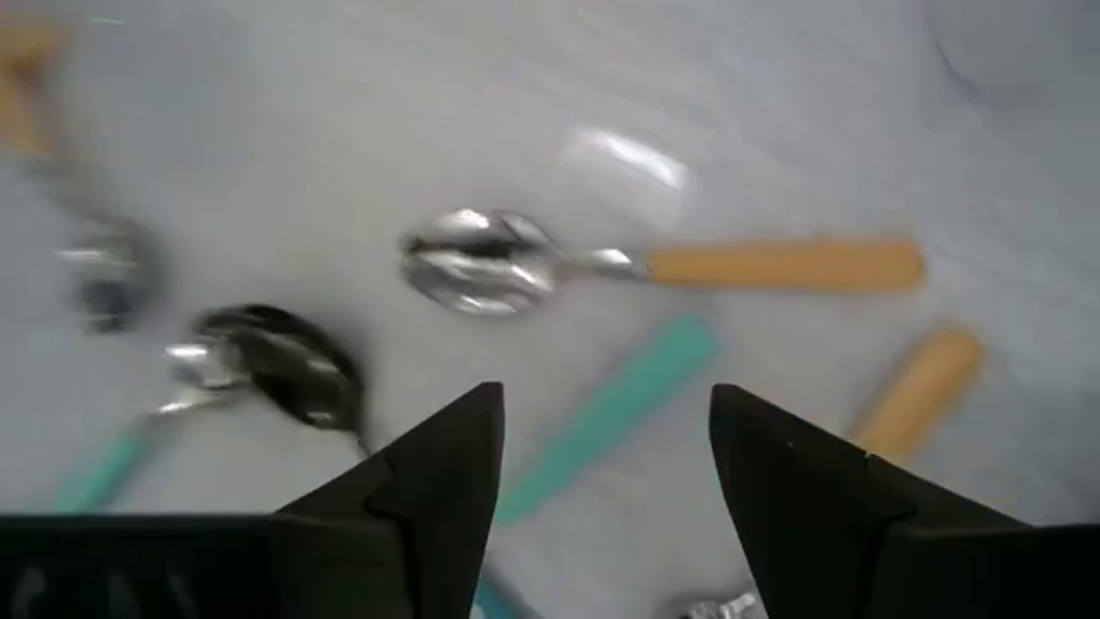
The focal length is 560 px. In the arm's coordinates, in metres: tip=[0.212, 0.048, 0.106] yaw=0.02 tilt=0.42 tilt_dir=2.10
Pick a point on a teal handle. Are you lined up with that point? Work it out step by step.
Teal handle: pixel (611, 413)
Going straight down, the gripper lands at: (645, 361)
Offset right in the picture ≈ -0.013 m
Offset up in the picture ≈ -0.022 m
Picture right, in the arm's axes = (cos(yaw), sin(yaw)) = (cos(0.02), sin(0.02)) = (1.000, 0.020)
Picture up, in the arm's axes = (-sin(yaw), cos(yaw)) = (-0.020, 1.000)
Move = offset right · picture right + offset up · picture up = -0.013 · (1.000, 0.020) + (-0.022) · (-0.020, 1.000) = (-0.013, -0.022) m
New position = tip + move = (0.212, 0.048) + (-0.013, -0.022) = (0.199, 0.026) m
Length of the move = √((-0.013)² + (-0.022)²) = 0.026 m
Lined up (within 0.02 m)? 0.026 ≥ 0.02, so no
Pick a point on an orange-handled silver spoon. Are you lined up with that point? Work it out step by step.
Orange-handled silver spoon: pixel (653, 265)
Going straight down, the gripper lands at: (645, 361)
Offset right in the picture ≈ 0.003 m
Offset up in the picture ≈ 0.038 m
Picture right, in the arm's axes = (cos(yaw), sin(yaw)) = (cos(0.02), sin(0.02)) = (1.000, 0.020)
Picture up, in the arm's axes = (-sin(yaw), cos(yaw)) = (-0.020, 1.000)
Move = offset right · picture right + offset up · picture up = 0.003 · (1.000, 0.020) + 0.038 · (-0.020, 1.000) = (0.002, 0.038) m
New position = tip + move = (0.212, 0.048) + (0.002, 0.038) = (0.214, 0.086) m
Length of the move = √(0.002² + 0.038²) = 0.038 m
Lined up (within 0.02 m)? 0.038 ≥ 0.02, so no
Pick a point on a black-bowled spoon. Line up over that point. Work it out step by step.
Black-bowled spoon: pixel (284, 368)
Going straight down, the gripper lands at: (645, 361)
Offset right in the picture ≈ -0.159 m
Offset up in the picture ≈ -0.007 m
Picture right, in the arm's axes = (cos(yaw), sin(yaw)) = (cos(0.02), sin(0.02)) = (1.000, 0.020)
Picture up, in the arm's axes = (-sin(yaw), cos(yaw)) = (-0.020, 1.000)
Move = offset right · picture right + offset up · picture up = -0.159 · (1.000, 0.020) + (-0.007) · (-0.020, 1.000) = (-0.159, -0.010) m
New position = tip + move = (0.212, 0.048) + (-0.159, -0.010) = (0.053, 0.038) m
Length of the move = √((-0.159)² + (-0.010)²) = 0.159 m
Lined up before moving (within 0.02 m)? 0.159 ≥ 0.02, so no
